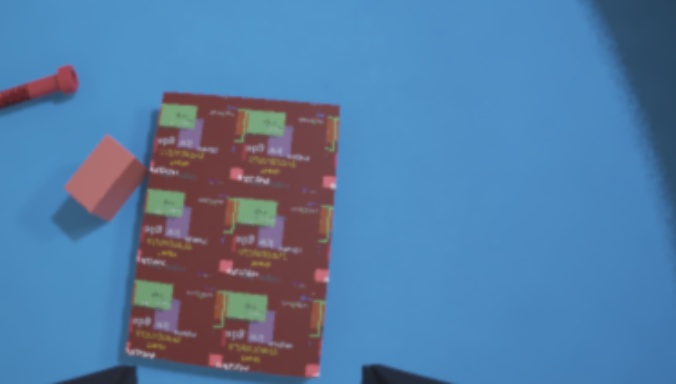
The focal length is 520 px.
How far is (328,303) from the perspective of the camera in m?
0.388

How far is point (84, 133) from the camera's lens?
0.395 m

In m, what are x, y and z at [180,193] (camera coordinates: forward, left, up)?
(0.372, 0.115, -0.002)

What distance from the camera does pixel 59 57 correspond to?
406 mm

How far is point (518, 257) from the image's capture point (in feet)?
1.342

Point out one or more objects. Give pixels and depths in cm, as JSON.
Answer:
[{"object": "book", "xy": [237, 235], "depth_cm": 37.0}, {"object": "bolt", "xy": [35, 90], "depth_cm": 37.9}, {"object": "block", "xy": [106, 179], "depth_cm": 34.5}]

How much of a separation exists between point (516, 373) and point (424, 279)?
112 millimetres

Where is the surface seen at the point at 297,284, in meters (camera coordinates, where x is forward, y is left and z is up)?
(0.367, 0.028, -0.066)

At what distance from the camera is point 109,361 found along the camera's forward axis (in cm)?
36.2

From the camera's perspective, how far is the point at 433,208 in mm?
410

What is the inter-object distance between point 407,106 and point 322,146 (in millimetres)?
87

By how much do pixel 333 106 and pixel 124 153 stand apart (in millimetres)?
161

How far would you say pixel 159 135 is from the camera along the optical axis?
1.243ft

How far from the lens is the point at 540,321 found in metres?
0.400
